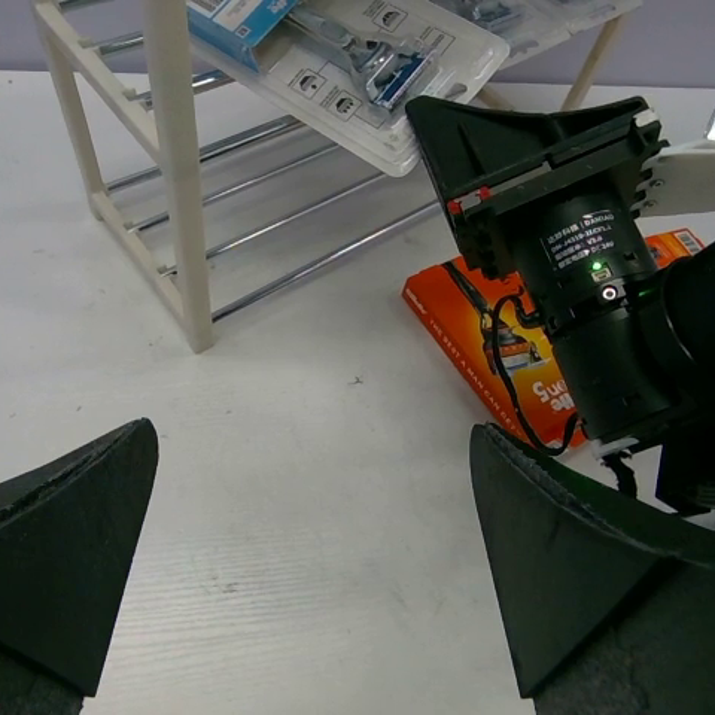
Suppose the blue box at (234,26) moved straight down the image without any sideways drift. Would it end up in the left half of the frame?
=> yes
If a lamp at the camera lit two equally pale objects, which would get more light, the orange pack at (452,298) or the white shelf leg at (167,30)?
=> the white shelf leg
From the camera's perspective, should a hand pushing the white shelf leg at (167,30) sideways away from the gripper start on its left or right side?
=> right
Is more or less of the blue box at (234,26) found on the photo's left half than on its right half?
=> more
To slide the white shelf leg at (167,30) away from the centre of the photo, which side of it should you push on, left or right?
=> right
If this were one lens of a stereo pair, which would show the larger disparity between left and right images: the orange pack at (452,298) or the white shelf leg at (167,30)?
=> the white shelf leg
